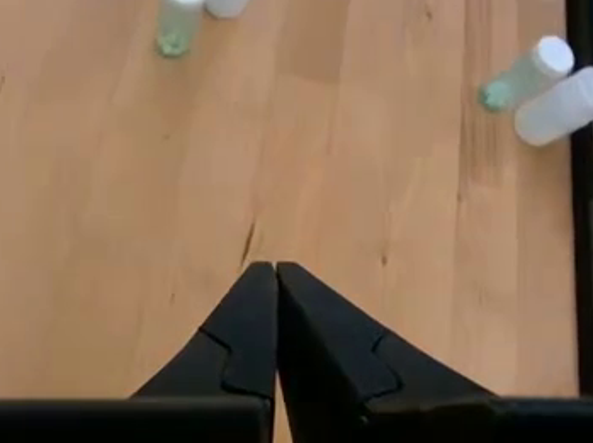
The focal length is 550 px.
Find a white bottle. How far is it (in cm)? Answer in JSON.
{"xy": [580, 99], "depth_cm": 35.0}
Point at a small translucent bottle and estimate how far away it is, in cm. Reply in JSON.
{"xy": [542, 67], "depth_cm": 34.9}
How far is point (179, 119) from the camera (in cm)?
34.8
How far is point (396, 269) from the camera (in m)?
0.350
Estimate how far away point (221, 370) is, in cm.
6.4
